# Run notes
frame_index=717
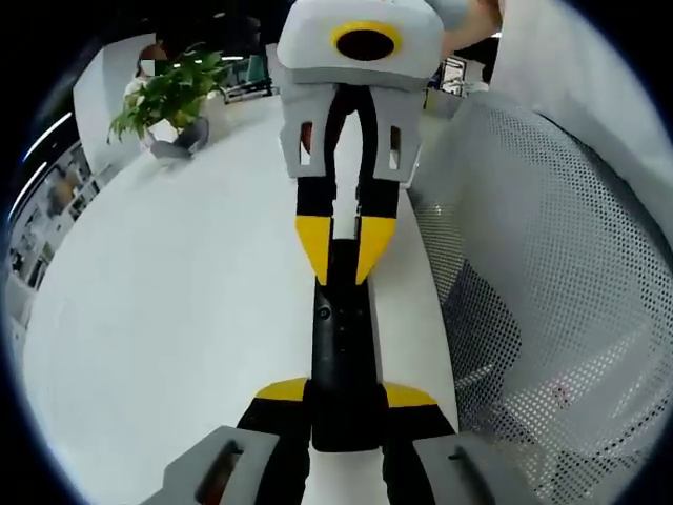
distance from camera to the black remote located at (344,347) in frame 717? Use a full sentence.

The distance from the camera to the black remote located at (344,347) in frame 717 is 5.3 in.

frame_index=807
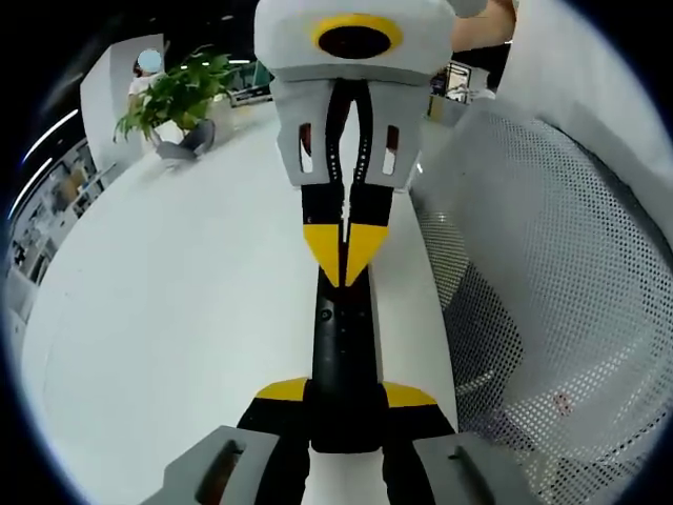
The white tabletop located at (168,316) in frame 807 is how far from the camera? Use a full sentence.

The distance from the camera to the white tabletop located at (168,316) in frame 807 is 5.8 in.

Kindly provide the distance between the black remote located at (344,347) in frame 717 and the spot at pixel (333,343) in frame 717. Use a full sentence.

The Euclidean distance from the black remote located at (344,347) in frame 717 to the spot at pixel (333,343) in frame 717 measures 0.3 in.

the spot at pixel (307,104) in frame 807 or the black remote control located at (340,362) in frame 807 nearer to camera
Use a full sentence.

When the spot at pixel (307,104) in frame 807 and the black remote control located at (340,362) in frame 807 are compared by distance to the camera, the closer is the spot at pixel (307,104) in frame 807.

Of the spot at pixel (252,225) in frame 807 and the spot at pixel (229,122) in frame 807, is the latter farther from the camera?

Yes

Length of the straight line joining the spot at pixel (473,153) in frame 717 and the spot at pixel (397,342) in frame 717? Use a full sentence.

The vector from the spot at pixel (473,153) in frame 717 to the spot at pixel (397,342) in frame 717 has a length of 7.5 in.

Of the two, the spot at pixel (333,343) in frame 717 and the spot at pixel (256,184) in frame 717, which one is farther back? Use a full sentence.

Of the spot at pixel (333,343) in frame 717 and the spot at pixel (256,184) in frame 717, the camera is farther from the spot at pixel (256,184) in frame 717.

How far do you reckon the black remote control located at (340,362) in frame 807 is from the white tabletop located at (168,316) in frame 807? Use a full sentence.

As the crow flies, the black remote control located at (340,362) in frame 807 to the white tabletop located at (168,316) in frame 807 is 6.1 in.

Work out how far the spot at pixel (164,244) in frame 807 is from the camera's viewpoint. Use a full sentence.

Relative to the camera, the spot at pixel (164,244) in frame 807 sits at a depth of 8.1 in.

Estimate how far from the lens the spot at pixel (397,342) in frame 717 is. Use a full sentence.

The distance between the camera and the spot at pixel (397,342) in frame 717 comes out to 5.6 in.

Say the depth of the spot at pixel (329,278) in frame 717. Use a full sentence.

The distance between the lens and the spot at pixel (329,278) in frame 717 is 6.7 in.

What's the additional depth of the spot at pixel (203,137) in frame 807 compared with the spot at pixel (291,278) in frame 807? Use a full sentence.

The front-to-back separation from the spot at pixel (291,278) in frame 807 back to the spot at pixel (203,137) in frame 807 is 8.6 in.

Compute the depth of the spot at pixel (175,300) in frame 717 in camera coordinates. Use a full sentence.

The range from the camera to the spot at pixel (175,300) in frame 717 is 6.1 in.

